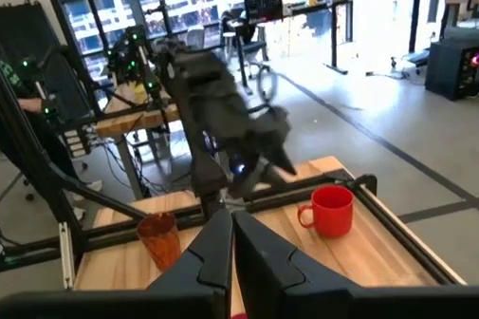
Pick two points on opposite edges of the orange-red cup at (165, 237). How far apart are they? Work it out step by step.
True size ≈ 7.8 cm
Opposite edges: (146, 249), (177, 230)
Size in the image = √((177 - 146)² + (249 - 230)²) = 36 px
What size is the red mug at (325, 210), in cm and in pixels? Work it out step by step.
True size ≈ 13.1 cm
Opposite edges: (298, 208), (353, 213)
Size in the image = √((353 - 298)² + (213 - 208)²) = 55 px
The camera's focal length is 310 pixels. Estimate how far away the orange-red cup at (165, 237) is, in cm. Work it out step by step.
Depth = focal length × true size / size in the image = 310 × 7.8 / 36 = 67.2 cm
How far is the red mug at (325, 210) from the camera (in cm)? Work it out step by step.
Depth = focal length × true size / size in the image = 310 × 13.1 / 55 = 73.8 cm
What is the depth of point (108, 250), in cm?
80.7
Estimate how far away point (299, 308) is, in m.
0.055
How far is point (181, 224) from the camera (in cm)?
81.4
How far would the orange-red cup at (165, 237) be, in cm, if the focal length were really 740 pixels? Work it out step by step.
Depth = focal length × true size / size in the image = 740 × 7.8 / 36 = 160.3 cm
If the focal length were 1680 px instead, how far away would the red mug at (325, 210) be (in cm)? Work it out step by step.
Depth = focal length × true size / size in the image = 1680 × 13.1 / 55 = 400.1 cm
